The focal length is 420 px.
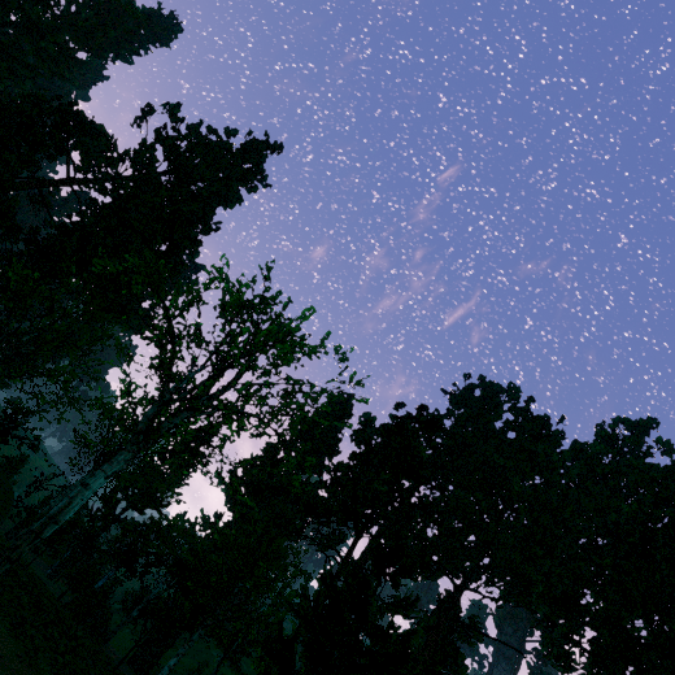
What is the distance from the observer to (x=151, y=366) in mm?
33900

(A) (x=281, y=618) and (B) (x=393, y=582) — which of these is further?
(B) (x=393, y=582)

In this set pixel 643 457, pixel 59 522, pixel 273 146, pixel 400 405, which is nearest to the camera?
pixel 59 522

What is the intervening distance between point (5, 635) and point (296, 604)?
11457 mm

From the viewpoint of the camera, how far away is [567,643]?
92.7 feet

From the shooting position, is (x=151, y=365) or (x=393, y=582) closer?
(x=393, y=582)

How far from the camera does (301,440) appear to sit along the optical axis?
5987cm

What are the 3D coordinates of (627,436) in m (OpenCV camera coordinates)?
(42.46, 14.74, 61.53)

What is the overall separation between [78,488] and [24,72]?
72318 millimetres

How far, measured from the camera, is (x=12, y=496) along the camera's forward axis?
17820 mm

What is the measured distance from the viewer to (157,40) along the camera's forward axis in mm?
78193

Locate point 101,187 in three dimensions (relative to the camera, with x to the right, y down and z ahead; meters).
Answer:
(-19.37, -12.20, 33.98)

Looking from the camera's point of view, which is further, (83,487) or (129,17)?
(129,17)

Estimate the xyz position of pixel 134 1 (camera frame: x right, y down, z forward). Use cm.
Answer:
(-3482, -5703, 7185)

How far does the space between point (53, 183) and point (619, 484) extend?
7124cm

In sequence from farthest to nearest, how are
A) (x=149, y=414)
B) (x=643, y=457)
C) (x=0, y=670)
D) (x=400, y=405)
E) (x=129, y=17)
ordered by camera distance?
(x=129, y=17), (x=643, y=457), (x=400, y=405), (x=149, y=414), (x=0, y=670)

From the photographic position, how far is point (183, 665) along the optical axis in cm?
5128

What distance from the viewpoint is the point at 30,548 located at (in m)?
18.9

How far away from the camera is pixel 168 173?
4266cm

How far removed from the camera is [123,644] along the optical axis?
4875 centimetres

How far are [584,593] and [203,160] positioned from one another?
6045 centimetres

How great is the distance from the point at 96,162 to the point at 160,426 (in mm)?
25005

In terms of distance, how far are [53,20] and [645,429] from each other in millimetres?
108877
